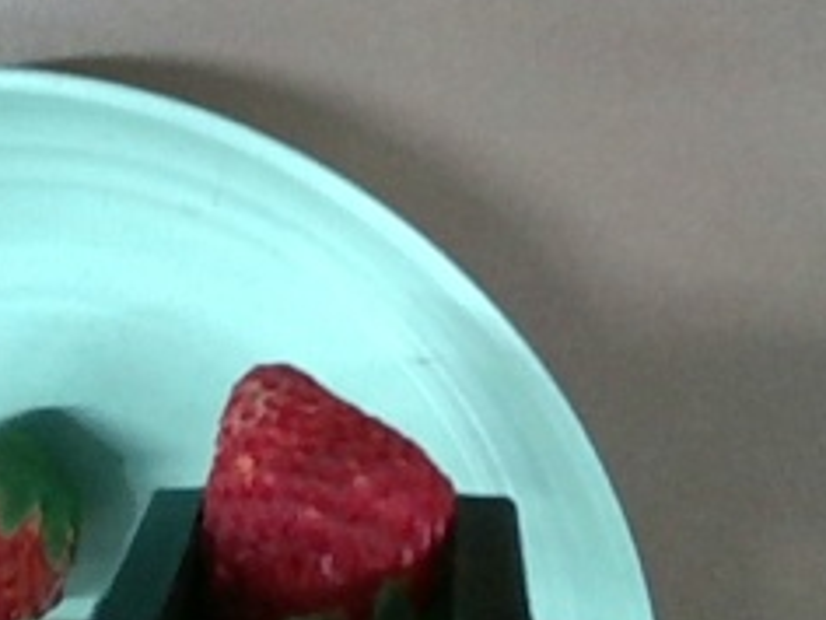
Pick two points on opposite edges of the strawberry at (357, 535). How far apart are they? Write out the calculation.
Physical size ≈ 2.6 cm
Endpoints: (204, 535), (449, 535)
Size in the image = 449 − 204 = 245 px
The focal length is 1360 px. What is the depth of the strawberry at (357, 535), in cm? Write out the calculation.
Depth = focal length × physical size ÷ size in the image = 1360 × 2.6 ÷ 245 = 14.4 cm
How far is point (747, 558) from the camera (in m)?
0.22
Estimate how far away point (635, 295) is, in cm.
21.4
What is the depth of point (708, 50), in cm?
20.9
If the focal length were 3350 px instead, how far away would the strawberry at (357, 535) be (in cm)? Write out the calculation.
Depth = focal length × physical size ÷ size in the image = 3350 × 2.6 ÷ 245 = 35.6 cm
